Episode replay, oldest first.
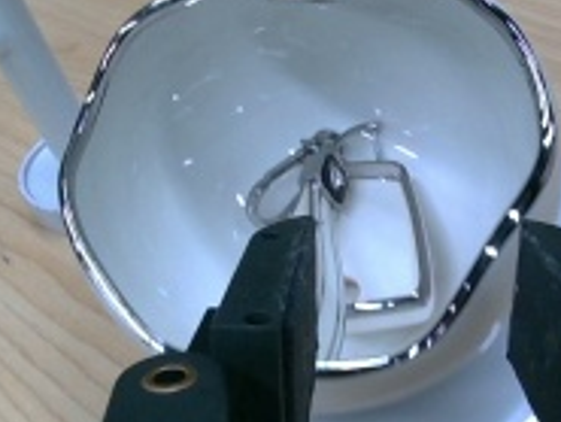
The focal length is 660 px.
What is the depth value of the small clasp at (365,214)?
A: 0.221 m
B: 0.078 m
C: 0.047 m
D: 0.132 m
A
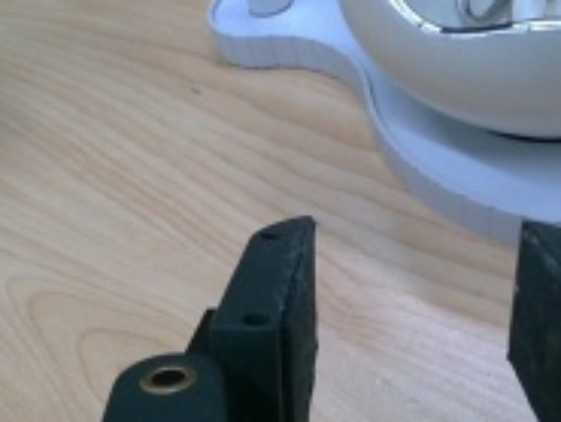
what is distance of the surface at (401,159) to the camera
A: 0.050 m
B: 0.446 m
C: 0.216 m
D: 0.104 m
C
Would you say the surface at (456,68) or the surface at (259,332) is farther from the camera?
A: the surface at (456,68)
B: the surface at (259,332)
A
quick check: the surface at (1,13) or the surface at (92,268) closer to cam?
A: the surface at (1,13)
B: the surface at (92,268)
B
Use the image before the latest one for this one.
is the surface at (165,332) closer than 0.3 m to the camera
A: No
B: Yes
B
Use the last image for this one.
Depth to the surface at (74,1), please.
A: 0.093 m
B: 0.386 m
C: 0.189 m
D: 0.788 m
B
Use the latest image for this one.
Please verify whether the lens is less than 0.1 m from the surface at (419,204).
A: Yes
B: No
B
